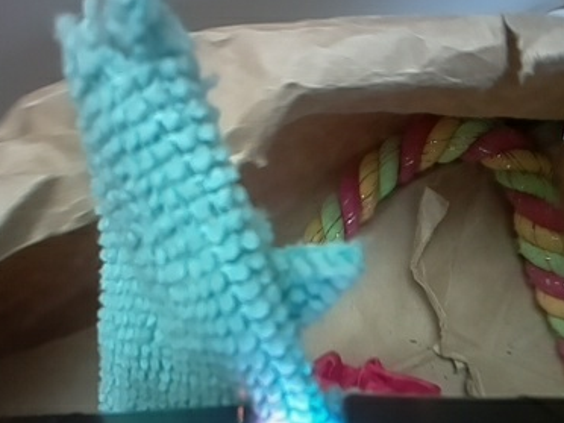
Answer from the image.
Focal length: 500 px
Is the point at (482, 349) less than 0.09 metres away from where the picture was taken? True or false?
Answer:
False
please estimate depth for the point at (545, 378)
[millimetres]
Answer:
Its depth is about 190 millimetres.
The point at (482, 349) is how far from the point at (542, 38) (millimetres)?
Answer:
Estimated: 135 millimetres.
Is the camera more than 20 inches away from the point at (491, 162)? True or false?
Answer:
False
